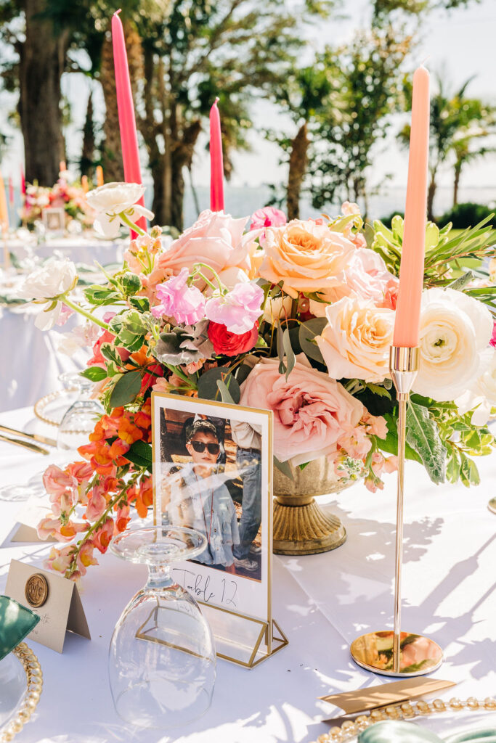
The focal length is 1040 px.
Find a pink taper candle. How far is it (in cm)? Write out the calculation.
Location: (415, 218)
Edges: (406, 345), (424, 67)
Size in the image = √((424 - 406)² + (345 - 67)²) = 279 px
Physical size ≈ 21.2 cm
Depth = focal length × physical size / size in the image = 1040 × 21.2 / 279 = 79.0 cm
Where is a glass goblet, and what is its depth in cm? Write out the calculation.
Location: (160, 636)
Edges: (159, 526), (162, 728)
Size in the image = √((162 - 159)² + (728 - 526)²) = 202 px
Physical size ≈ 15.7 cm
Depth = focal length × physical size / size in the image = 1040 × 15.7 / 202 = 80.8 cm
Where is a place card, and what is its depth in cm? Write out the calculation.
Location: (385, 694)
Edges: (318, 698), (454, 681)
Size in the image = √((454 - 318)² + (698 - 681)²) = 137 px
Physical size ≈ 10.9 cm
Depth = focal length × physical size / size in the image = 1040 × 10.9 / 137 = 82.7 cm
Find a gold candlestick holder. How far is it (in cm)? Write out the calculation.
Location: (397, 642)
Edges: (397, 675), (404, 347)
Size in the image = √((404 - 397)² + (675 - 347)²) = 328 px
Physical size ≈ 28.0 cm
Depth = focal length × physical size / size in the image = 1040 × 28.0 / 328 = 88.8 cm
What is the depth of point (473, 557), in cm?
109.4
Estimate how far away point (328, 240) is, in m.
0.921
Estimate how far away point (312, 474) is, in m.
1.032
